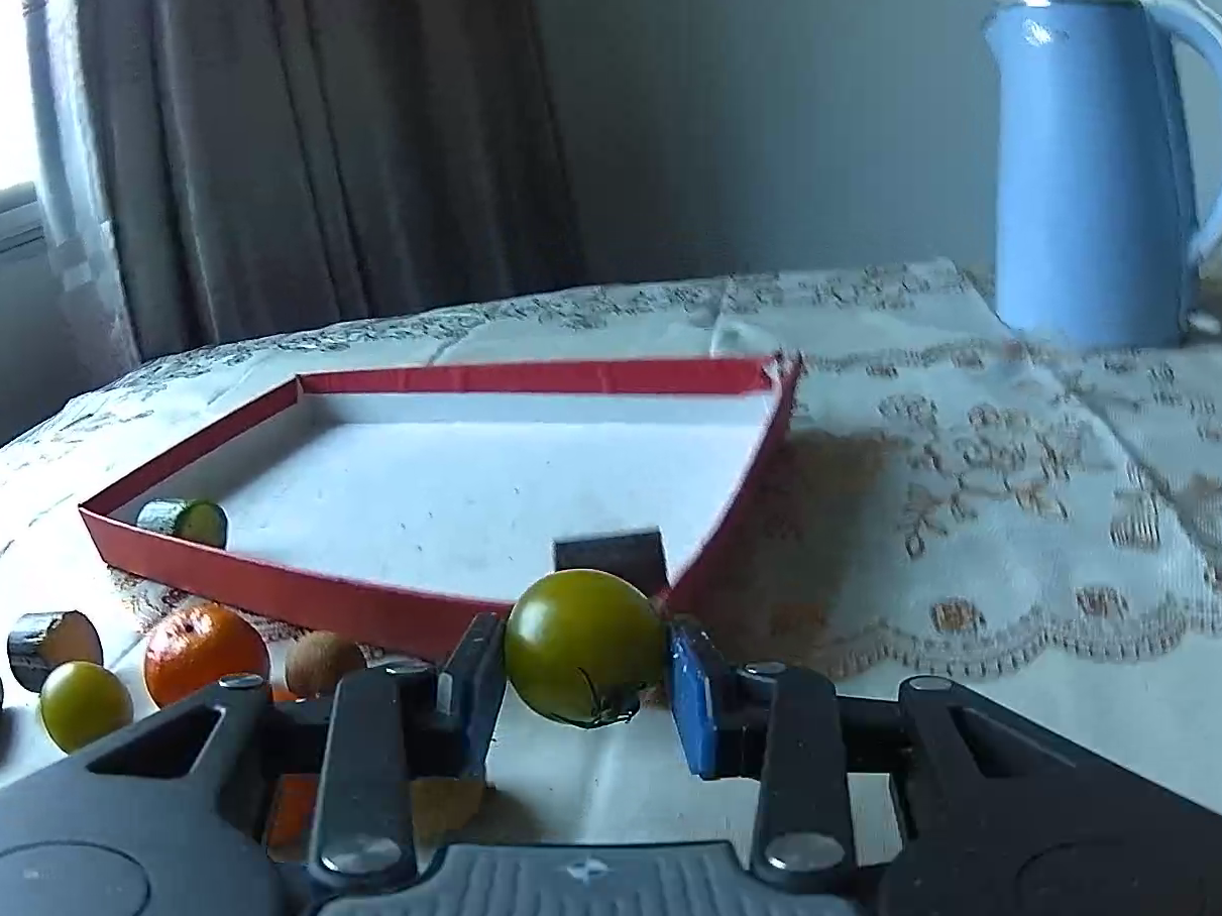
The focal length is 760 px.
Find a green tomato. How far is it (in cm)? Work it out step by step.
Pixel: (587, 661)
Edge pixels: (585, 569), (585, 727)
Span in pixels = 727 − 569 = 158 px
Physical span ≈ 2.8 cm
Distance from the camera = focal length × physical span ÷ span in pixels = 760 × 2.8 ÷ 158 = 13.5 cm
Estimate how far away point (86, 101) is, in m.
0.723
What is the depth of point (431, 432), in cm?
42.6
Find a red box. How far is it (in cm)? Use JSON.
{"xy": [431, 613], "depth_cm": 22.3}
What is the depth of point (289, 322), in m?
1.001
